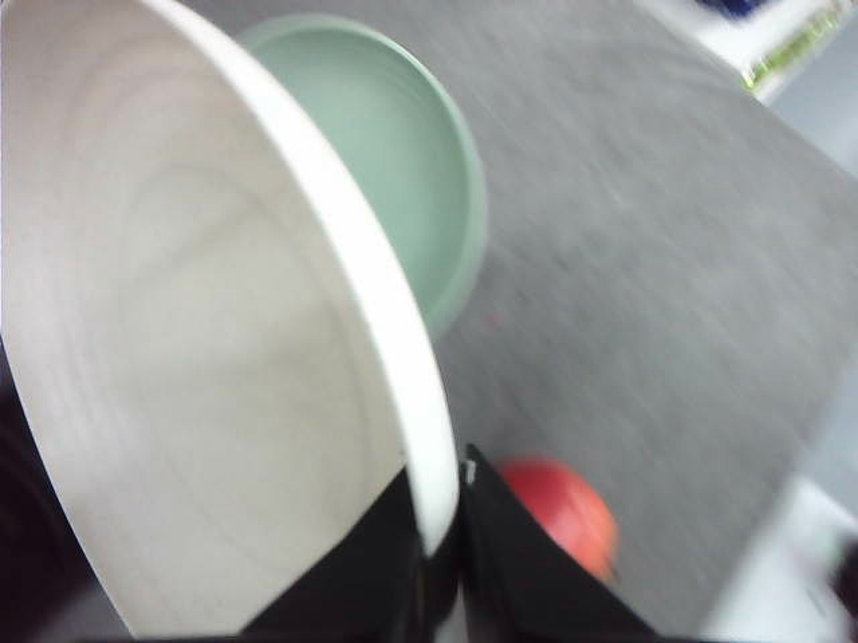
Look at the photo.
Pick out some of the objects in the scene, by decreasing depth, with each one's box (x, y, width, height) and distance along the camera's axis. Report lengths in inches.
- green plate: [239, 15, 248, 321], 13.6 in
- red ball: [501, 459, 117, 121], 13.4 in

